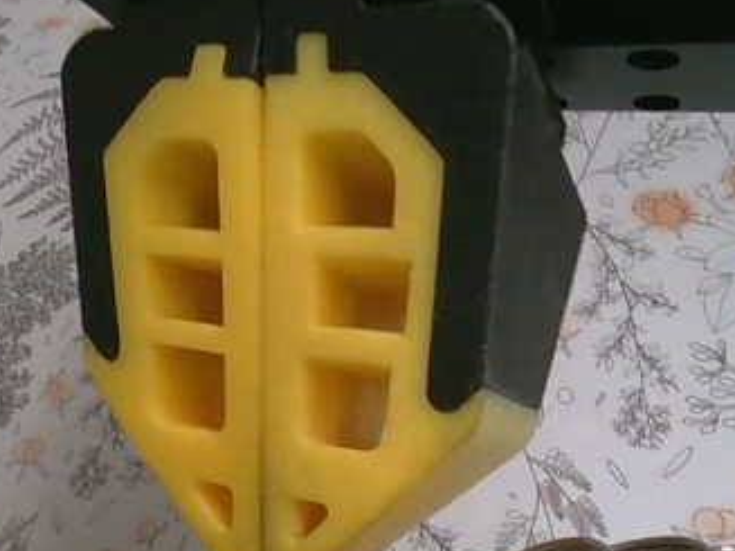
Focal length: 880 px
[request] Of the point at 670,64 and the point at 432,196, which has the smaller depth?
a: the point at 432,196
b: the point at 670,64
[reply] a
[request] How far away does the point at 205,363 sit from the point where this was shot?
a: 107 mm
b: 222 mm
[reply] a
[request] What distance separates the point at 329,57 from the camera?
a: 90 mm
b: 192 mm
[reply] a
